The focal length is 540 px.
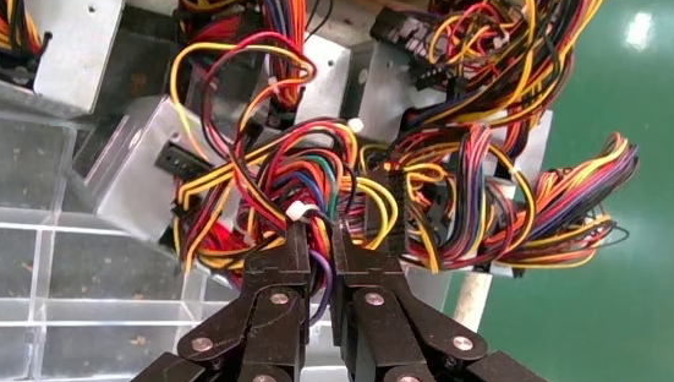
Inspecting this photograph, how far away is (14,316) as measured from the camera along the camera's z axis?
0.372 meters

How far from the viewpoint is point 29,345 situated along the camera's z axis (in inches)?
15.50

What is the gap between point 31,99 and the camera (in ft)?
0.918

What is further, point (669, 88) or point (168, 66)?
point (669, 88)

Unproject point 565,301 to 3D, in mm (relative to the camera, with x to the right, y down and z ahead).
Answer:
(299, 147, 727)

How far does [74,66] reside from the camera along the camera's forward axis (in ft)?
0.838

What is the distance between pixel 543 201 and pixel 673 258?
0.585 m

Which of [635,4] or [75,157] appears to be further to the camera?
[635,4]

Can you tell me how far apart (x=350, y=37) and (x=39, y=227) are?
263mm

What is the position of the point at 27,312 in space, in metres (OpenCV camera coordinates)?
(-0.237, 0.093, 0.380)

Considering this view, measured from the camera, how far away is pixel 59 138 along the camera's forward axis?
374 millimetres

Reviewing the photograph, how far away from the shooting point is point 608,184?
38.6 centimetres

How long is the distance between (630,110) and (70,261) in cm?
66.1

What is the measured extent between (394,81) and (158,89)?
17.8cm

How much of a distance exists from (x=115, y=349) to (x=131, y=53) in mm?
244

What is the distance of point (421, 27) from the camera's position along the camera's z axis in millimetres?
336

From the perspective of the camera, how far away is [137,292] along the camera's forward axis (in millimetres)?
431

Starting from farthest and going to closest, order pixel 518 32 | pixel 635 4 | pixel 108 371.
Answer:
pixel 635 4 > pixel 108 371 > pixel 518 32

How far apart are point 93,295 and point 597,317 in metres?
0.675

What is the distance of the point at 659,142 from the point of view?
747 millimetres

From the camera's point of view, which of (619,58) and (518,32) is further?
(619,58)

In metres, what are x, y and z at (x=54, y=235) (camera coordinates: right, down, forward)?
(-0.217, 0.034, 0.388)

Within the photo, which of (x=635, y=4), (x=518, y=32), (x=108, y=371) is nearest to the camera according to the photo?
(x=518, y=32)
